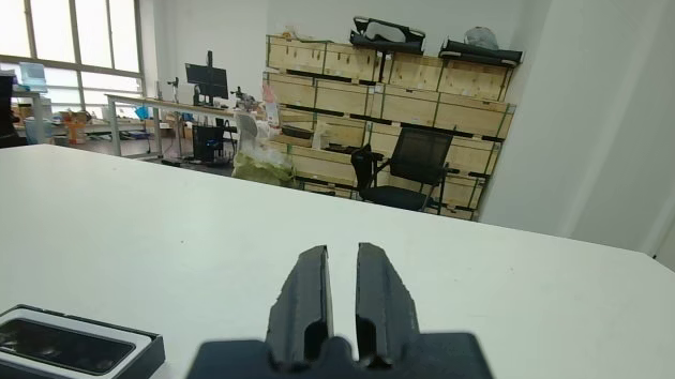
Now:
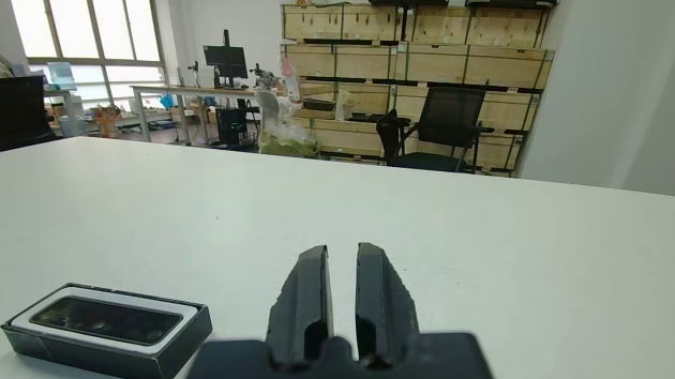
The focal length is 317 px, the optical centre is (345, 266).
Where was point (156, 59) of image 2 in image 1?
[136, 70]
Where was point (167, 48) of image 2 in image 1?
[148, 61]
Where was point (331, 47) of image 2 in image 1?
[312, 80]
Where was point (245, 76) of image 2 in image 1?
[226, 97]
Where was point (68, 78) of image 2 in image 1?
[39, 80]
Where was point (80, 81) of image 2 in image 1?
[53, 84]
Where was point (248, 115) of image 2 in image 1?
[225, 133]
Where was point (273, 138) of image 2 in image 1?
[249, 160]
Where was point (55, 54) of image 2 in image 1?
[29, 54]
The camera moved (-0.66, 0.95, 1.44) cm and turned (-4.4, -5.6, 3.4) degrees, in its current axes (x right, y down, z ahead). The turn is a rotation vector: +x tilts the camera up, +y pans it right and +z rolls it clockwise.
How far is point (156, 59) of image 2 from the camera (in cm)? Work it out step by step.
In image 1: (136, 70)
Lens distortion: small
Corrected for the turn = (136, 70) rotated by (4.4, 5.6, -3.4) degrees = (158, 60)
Shift in x = 158 - 156 = 2 px, too small to triangulate
Estimated depth ≈ 431.6 cm
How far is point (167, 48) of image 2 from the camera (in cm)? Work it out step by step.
In image 1: (148, 61)
Lens distortion: small
Corrected for the turn = (148, 61) rotated by (4.4, 5.6, -3.4) degrees = (168, 49)
Shift in x = 168 - 167 = 1 px, too small to triangulate
Estimated depth ≈ 409.2 cm
